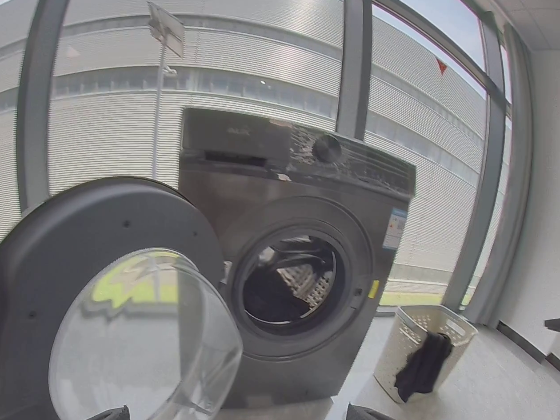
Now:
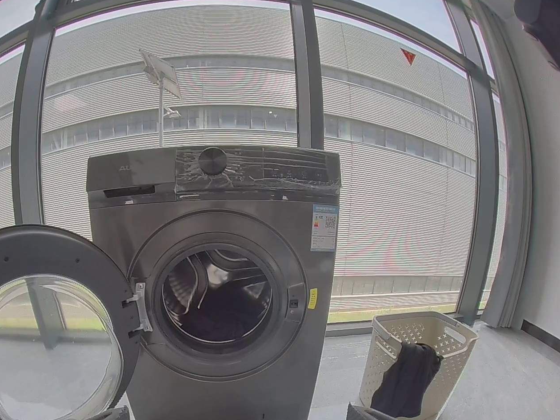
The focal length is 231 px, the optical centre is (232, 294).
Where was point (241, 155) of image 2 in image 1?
[349, 149]
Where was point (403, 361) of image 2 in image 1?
[427, 347]
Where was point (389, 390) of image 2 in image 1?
[413, 370]
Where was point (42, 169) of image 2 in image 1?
[51, 116]
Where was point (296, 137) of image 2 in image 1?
[332, 123]
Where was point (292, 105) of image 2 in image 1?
[337, 93]
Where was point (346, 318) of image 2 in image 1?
hidden
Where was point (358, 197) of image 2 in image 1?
hidden
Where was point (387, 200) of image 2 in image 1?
hidden
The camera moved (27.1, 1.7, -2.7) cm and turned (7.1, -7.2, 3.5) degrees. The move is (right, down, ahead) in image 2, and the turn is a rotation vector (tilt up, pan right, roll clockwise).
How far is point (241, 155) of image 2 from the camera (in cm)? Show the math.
In image 1: (349, 149)
Lens distortion: too large to triangulate
Depth by eye ≈ 45.1 cm
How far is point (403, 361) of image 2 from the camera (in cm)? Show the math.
In image 1: (427, 347)
Lens distortion: too large to triangulate
Depth by eye ≈ 55.1 cm
